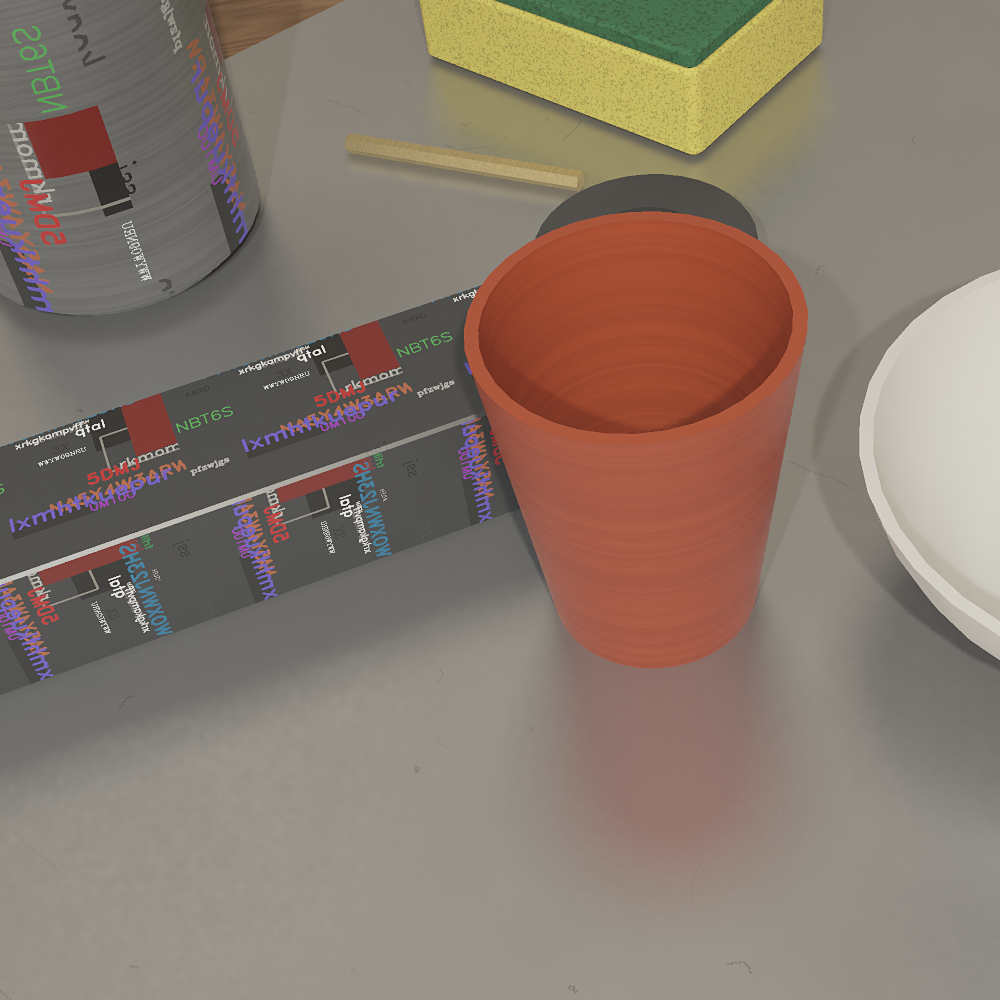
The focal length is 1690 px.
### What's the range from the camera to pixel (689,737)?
approximately 0.382 m

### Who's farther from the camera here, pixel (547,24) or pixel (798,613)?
pixel (547,24)

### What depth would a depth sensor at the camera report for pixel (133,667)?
approximately 0.414 m

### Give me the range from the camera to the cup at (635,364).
approximately 0.394 m

